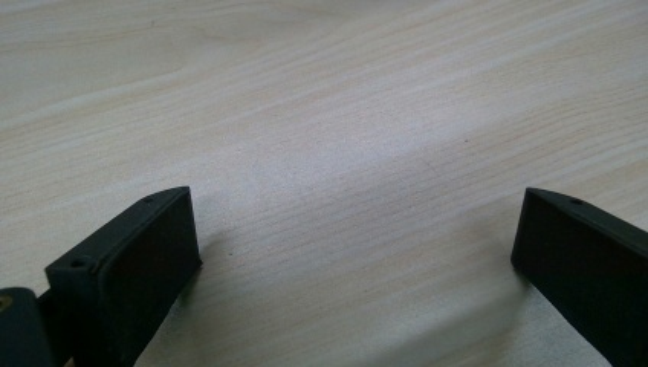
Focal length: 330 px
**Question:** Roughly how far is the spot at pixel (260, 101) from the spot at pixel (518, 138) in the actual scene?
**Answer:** 97 millimetres

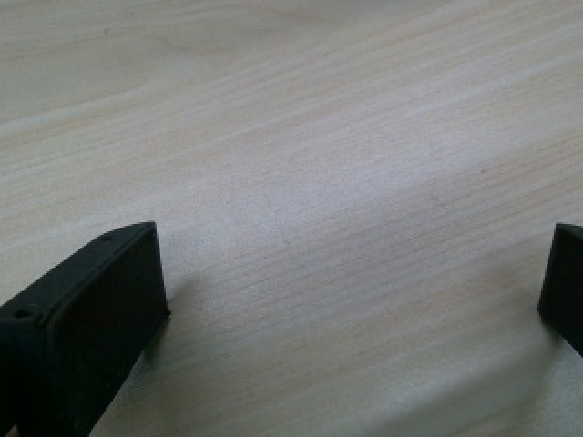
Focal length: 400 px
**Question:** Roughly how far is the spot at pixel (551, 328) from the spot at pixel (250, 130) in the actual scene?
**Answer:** 104 millimetres

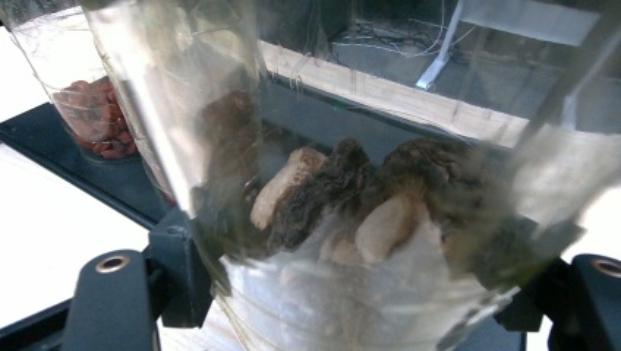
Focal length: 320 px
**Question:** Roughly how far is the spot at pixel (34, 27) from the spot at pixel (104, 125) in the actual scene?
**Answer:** 63 millimetres

